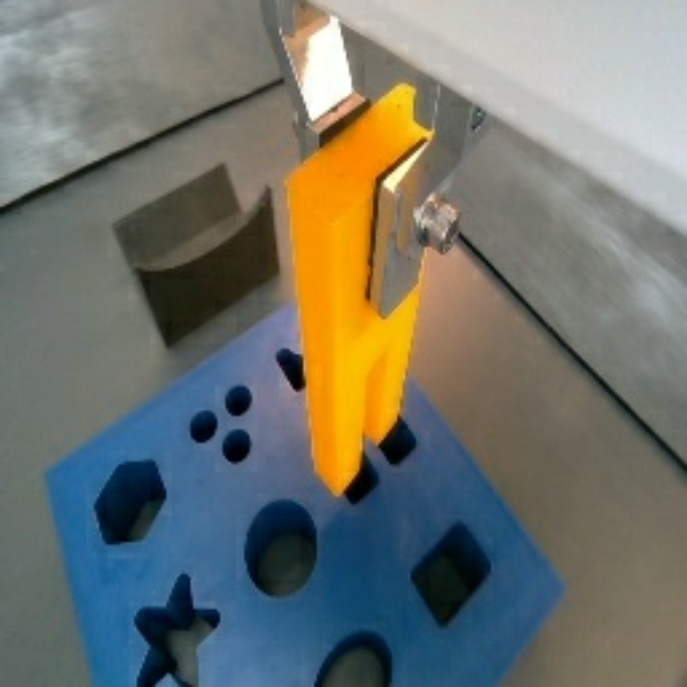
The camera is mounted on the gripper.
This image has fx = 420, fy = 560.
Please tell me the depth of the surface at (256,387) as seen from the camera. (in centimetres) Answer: about 29.3 centimetres
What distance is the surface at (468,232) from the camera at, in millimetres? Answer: about 424 millimetres
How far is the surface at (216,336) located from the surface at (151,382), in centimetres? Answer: about 6.1 centimetres
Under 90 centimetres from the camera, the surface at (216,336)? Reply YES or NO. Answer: YES
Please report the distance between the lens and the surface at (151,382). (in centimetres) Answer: about 35.3 centimetres
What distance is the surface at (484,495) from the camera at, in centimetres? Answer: about 25.9 centimetres
